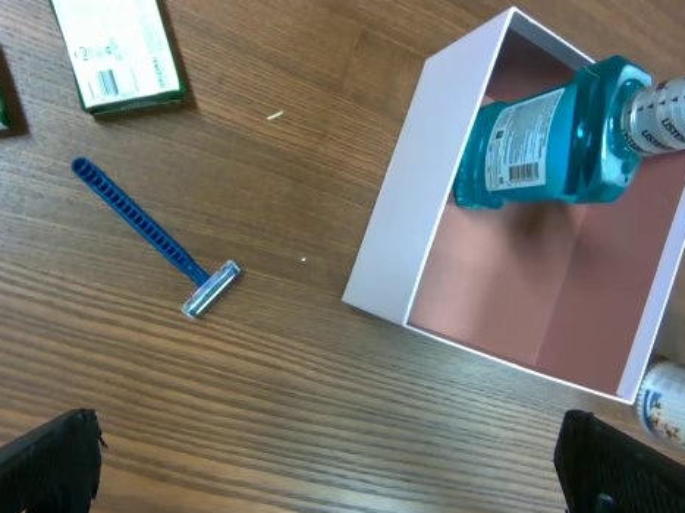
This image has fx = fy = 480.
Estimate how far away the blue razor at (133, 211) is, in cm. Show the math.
Real size ~ 11.3 cm
Edge pixels: (80, 158), (217, 295)
Size in the image = sqrt((217 - 80)**2 + (295 - 158)**2) = 194 px
Depth = focal length * real size / size in the image = 480 * 11.3 / 194 = 28.0 cm
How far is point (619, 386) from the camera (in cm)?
32.7
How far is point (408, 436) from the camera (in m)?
0.366
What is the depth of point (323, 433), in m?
0.343
